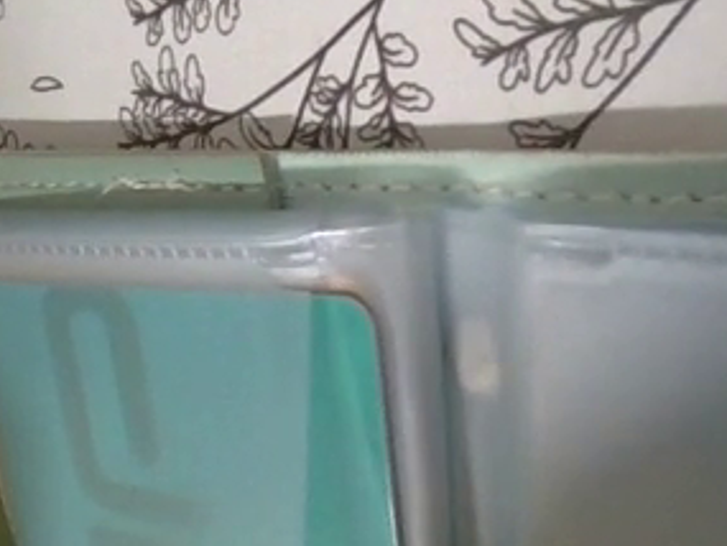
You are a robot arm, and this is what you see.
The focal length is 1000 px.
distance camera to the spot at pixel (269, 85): 9.3 centimetres.
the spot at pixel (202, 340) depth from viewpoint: 9.0 centimetres.
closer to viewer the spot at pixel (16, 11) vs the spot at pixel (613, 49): The spot at pixel (613, 49).
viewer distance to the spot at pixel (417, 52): 8.3 centimetres.
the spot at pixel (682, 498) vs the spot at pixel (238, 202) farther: The spot at pixel (238, 202).
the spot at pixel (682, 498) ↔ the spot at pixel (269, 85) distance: 5.1 centimetres.
